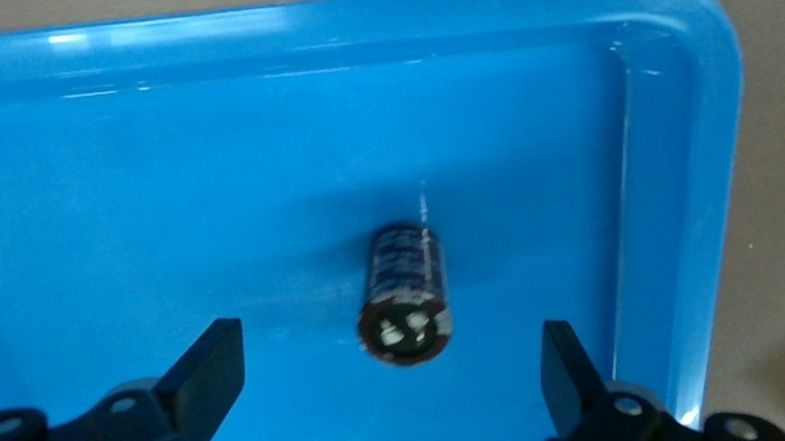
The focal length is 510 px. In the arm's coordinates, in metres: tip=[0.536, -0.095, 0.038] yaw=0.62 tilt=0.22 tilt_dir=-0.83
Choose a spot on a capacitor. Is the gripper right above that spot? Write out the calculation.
Capacitor: at (406, 295)
Where the gripper would land: (392, 348)
Offset right in the image ≈ 0.005 m
Offset up in the image ≈ 0.021 m
Image right, in the arm's axes = (cos(yaw), sin(yaw)) = (cos(0.62), sin(0.62)) = (0.814, 0.581)
Image up, in the arm's axes = (-sin(yaw), cos(yaw)) = (-0.581, 0.814)
Move = offset right × image right + offset up × image up = 0.005 × (0.814, 0.581) + 0.021 × (-0.581, 0.814) = (-0.008, 0.020) m
Goal = tip + move = (0.536, -0.095) + (-0.008, 0.020) = (0.528, -0.075) m
Length of the move = √((-0.008)² + 0.020²) = 0.022 m
Lined up (within 0.02 m)? 0.022 ≥ 0.02, so no
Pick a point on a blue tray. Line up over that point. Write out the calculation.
Blue tray: at (197, 164)
Where the gripper would land: (392, 348)
Offset right in the image ≈ -0.071 m
Offset up in the image ≈ 0.052 m
Image right, in the arm's axes = (cos(yaw), sin(yaw)) = (cos(0.62), sin(0.62)) = (0.814, 0.581)
Image up, in the arm's axes = (-sin(yaw), cos(yaw)) = (-0.581, 0.814)
Move = offset right × image right + offset up × image up = -0.071 × (0.814, 0.581) + 0.052 × (-0.581, 0.814) = (-0.088, 0.001) m
Goal = tip + move = (0.536, -0.095) + (-0.088, 0.001) = (0.448, -0.094) m
Length of the move = √((-0.088)² + 0.001²) = 0.088 m
Lined up before the move (within 0.02 m)? 0.088 ≥ 0.02, so no
